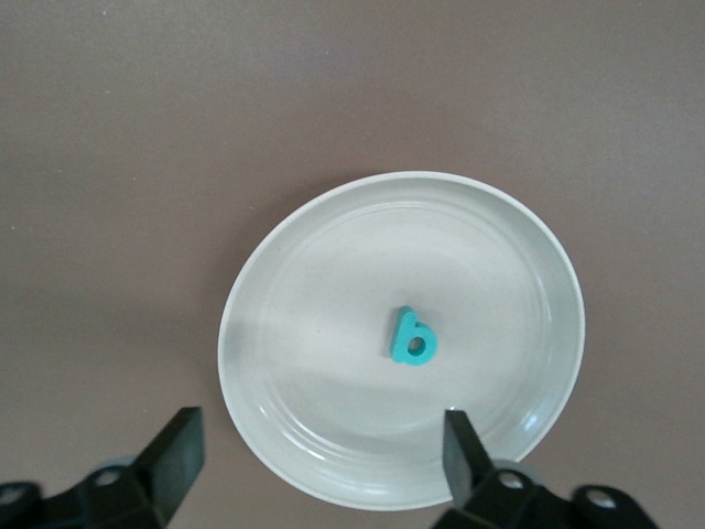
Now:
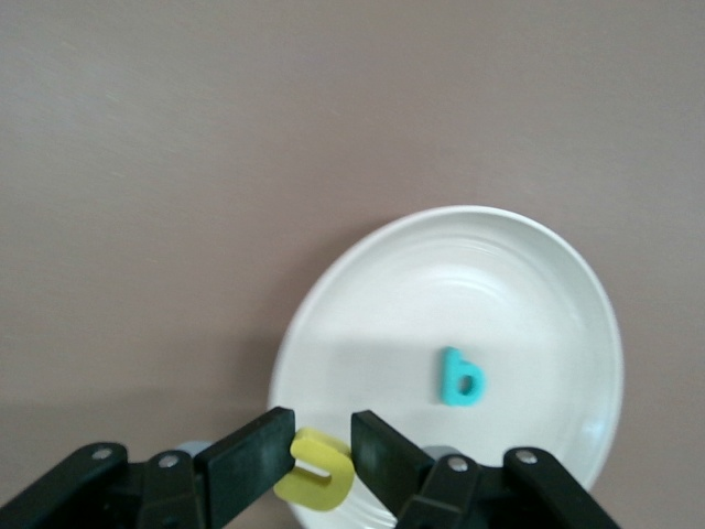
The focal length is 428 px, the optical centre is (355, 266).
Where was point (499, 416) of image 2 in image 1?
[447, 380]
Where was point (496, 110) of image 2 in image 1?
[510, 64]
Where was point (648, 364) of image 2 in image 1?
[623, 362]
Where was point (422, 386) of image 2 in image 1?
[373, 337]
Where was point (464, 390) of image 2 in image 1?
[413, 350]
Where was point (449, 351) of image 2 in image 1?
[406, 311]
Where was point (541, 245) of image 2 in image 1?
[522, 223]
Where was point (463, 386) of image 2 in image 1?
[413, 346]
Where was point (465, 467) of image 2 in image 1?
on the gripper
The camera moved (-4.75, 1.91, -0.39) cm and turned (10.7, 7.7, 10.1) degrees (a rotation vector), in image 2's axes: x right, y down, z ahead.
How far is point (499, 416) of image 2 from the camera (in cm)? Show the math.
In image 1: (447, 380)
Lens distortion: small
Corrected for the turn = (447, 380) rotated by (-10.7, -7.7, -10.1) degrees = (419, 453)
Shift in x = 419 - 499 = -80 px
Pixels from centre = 419 - 355 = 64 px
Depth = (focal length * move right - pixels from centre * move ahead) / shift = (428 * (-4.75) - 64 * (-0.39)) / (-80) = (-2033 - (-24.96)) / (-80) = -2008.04 / (-80) = 25.1 cm
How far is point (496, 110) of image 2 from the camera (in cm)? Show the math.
In image 1: (510, 64)
Lens distortion: small
Corrected for the turn = (510, 64) rotated by (-10.7, -7.7, -10.1) degrees = (413, 143)
Shift in x = 413 - 496 = -83 px
Pixels from centre = 413 - 355 = 58 px
Depth = (focal length * move right - pixels from centre * move ahead) / shift = (428 * (-4.75) - 58 * (-0.39)) / (-83) = (-2033 - (-22.62)) / (-83) = -2010.38 / (-83) = 24.2 cm
